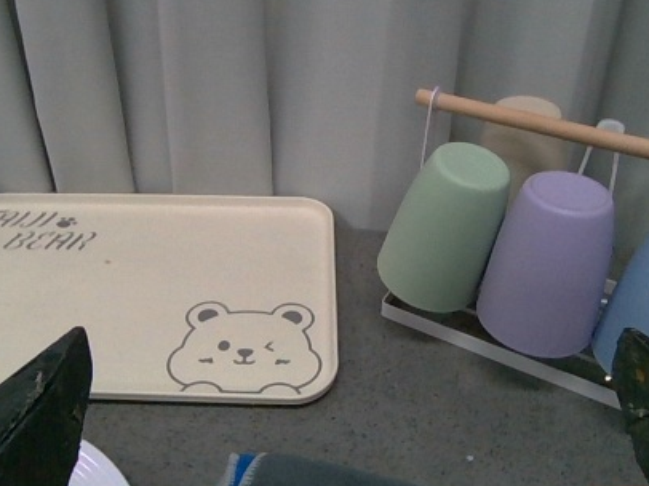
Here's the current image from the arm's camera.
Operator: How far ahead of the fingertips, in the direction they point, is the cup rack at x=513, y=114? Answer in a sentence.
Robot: The cup rack at x=513, y=114 lies ahead of the gripper tips, along the gripper axis, by 36.7 centimeters.
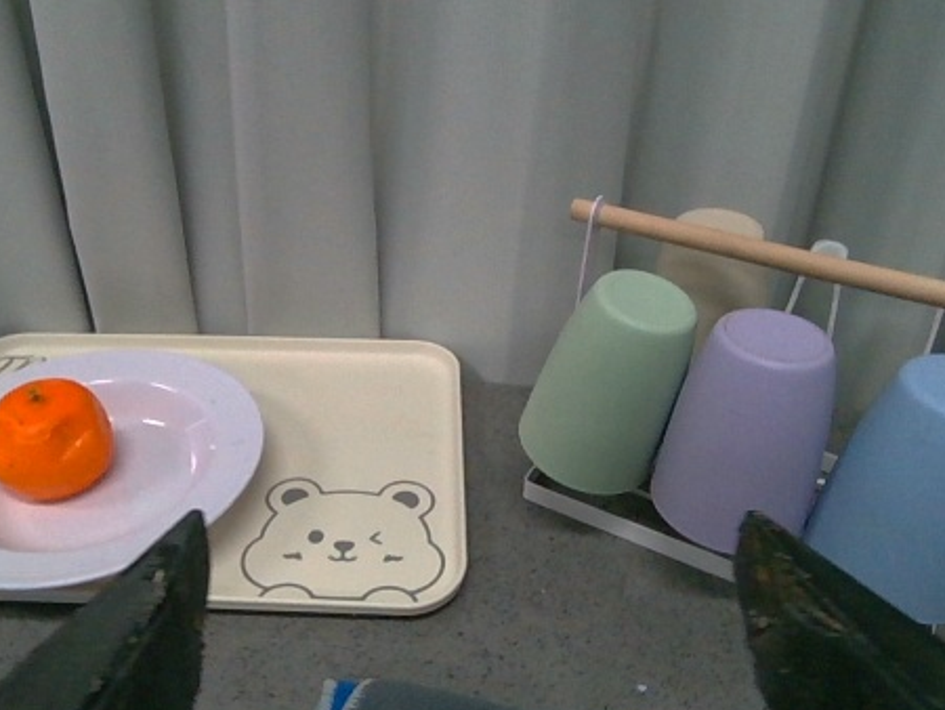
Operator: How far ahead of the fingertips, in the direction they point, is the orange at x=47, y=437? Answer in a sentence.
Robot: The orange at x=47, y=437 lies ahead of the gripper tips, along the gripper axis, by 32.2 centimeters.
